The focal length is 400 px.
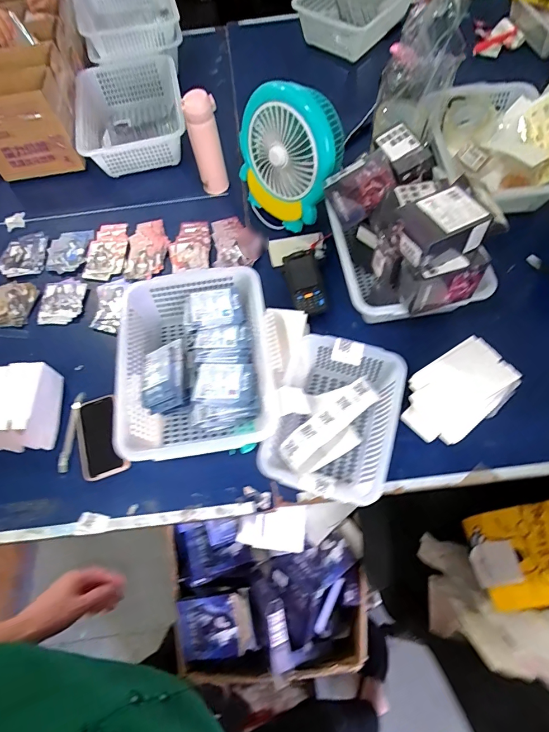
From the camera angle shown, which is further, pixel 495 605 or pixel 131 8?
pixel 131 8

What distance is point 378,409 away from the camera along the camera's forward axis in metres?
0.738

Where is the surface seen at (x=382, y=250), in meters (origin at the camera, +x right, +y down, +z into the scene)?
(0.191, -0.206, 0.711)

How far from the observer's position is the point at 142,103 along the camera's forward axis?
1.244 m

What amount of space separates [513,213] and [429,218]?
0.483 m

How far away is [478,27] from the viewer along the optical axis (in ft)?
4.190

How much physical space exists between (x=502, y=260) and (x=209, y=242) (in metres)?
0.667

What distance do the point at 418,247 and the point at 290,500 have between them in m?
0.472

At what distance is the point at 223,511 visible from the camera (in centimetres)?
69.1

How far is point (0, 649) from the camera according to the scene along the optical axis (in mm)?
290

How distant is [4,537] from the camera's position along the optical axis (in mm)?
705

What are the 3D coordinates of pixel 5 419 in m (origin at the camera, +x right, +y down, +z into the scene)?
(-0.482, 0.097, 0.716)

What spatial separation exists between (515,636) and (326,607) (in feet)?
1.078

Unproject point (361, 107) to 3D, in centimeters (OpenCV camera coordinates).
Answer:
(29.4, -87.7, 135.3)

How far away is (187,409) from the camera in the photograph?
29.30 inches

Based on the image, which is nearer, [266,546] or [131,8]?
[266,546]

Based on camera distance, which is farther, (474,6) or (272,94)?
(474,6)

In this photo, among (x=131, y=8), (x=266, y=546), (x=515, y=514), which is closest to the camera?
(x=266, y=546)

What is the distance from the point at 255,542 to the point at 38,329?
666 millimetres

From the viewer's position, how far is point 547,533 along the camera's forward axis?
0.834 meters

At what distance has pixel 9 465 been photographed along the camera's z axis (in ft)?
2.480

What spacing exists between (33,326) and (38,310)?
3.8cm

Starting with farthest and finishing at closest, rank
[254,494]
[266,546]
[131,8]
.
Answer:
[131,8], [266,546], [254,494]
